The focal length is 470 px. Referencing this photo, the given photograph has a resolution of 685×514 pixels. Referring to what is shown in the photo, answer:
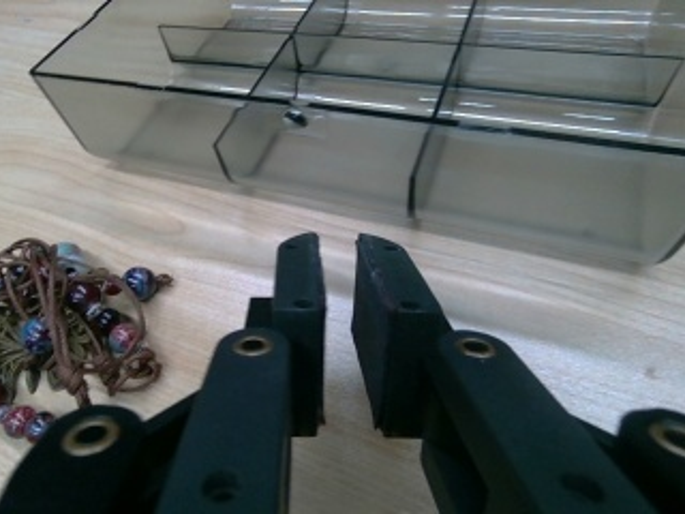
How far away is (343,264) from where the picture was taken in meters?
0.14

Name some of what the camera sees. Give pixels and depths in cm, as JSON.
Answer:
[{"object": "beads", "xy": [43, 330], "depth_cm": 12.4}]

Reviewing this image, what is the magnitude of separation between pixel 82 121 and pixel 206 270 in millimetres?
66

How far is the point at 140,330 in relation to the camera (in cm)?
12.7

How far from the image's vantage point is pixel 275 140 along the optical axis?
12.7 centimetres

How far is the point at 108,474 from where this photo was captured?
50 millimetres

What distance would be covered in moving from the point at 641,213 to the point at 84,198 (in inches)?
6.77

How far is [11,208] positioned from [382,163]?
0.468 ft

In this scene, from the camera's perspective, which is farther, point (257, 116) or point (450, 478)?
point (257, 116)

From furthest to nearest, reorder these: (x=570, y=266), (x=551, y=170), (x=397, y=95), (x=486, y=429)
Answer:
(x=397, y=95) → (x=570, y=266) → (x=551, y=170) → (x=486, y=429)

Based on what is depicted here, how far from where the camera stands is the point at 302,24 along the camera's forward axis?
0.19m

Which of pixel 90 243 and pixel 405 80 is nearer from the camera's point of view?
pixel 90 243

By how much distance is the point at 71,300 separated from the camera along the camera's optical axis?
128mm

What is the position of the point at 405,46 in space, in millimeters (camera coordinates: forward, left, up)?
(193, -25, 86)

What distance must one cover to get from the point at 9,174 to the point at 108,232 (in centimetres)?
6.5

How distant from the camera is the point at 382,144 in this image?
11.7 cm

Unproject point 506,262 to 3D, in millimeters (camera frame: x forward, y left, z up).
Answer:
(135, -45, -1)

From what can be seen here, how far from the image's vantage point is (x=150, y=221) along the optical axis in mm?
155
